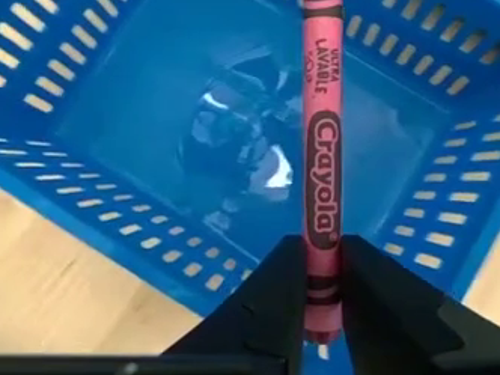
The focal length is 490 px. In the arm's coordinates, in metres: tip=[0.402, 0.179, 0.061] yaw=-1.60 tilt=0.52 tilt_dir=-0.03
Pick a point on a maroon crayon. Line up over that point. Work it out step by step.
Maroon crayon: at (320, 166)
Spot straight below the gripper: (309, 248)
Gap right in the image ~ -0.003 m
Gap up in the image ~ 0.017 m
Image right, in the arm's axes = (cos(yaw), sin(yaw)) = (cos(-1.60), sin(-1.60)) = (-0.029, -1.000)
Image up, in the arm's axes = (-sin(yaw), cos(yaw)) = (1.000, -0.029)
Move = gap right * image right + gap up * image up = -0.003 * (-0.029, -1.000) + 0.017 * (1.000, -0.029) = (0.017, 0.003) m
Goal = tip + move = (0.402, 0.179) + (0.017, 0.003) = (0.419, 0.182) m
Length of the move = sqrt(0.017**2 + 0.003**2) = 0.017 m
Lined up to begin with (within 0.02 m)? 0.017 < 0.02, so yes
